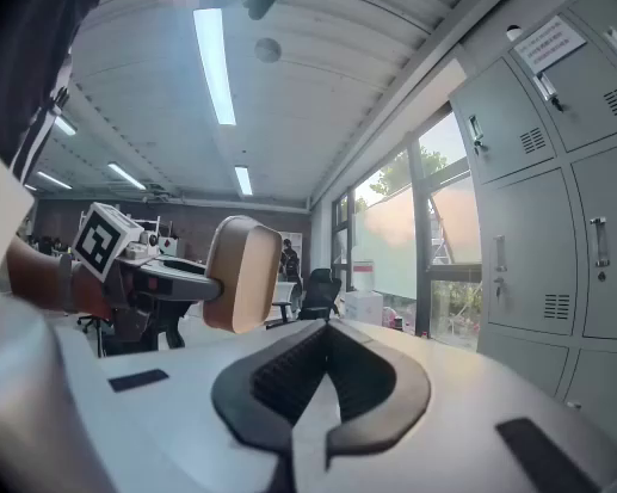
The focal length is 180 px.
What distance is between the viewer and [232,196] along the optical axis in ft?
14.54

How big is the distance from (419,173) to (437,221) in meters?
0.54

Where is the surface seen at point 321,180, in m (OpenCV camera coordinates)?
(0.263, -1.395, 3.664)

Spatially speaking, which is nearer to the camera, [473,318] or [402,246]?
[473,318]

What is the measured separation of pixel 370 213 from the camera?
2.67m

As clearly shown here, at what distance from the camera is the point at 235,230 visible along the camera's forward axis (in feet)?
0.77

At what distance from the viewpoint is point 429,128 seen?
139.1cm

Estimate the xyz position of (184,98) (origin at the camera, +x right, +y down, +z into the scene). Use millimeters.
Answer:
(-1555, -1728, 1572)

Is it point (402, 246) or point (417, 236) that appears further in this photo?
point (402, 246)

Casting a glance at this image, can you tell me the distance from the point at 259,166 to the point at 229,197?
66.15 inches

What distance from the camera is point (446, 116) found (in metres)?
1.16

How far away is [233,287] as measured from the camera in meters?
0.23

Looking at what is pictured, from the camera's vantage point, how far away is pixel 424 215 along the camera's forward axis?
4.984ft

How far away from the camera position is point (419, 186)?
5.102 feet

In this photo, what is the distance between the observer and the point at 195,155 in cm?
278.2

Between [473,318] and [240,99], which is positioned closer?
[473,318]

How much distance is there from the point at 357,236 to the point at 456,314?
2.06 m

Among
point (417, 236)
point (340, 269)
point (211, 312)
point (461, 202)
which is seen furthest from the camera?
point (340, 269)

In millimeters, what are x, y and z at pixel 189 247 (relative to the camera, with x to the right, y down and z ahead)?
(-3027, 58, 4223)

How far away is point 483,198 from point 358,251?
4.453ft

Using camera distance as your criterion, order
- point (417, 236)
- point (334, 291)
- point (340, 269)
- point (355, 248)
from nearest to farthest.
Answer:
point (417, 236), point (355, 248), point (334, 291), point (340, 269)

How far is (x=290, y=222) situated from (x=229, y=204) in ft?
5.38

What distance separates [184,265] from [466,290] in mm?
1722
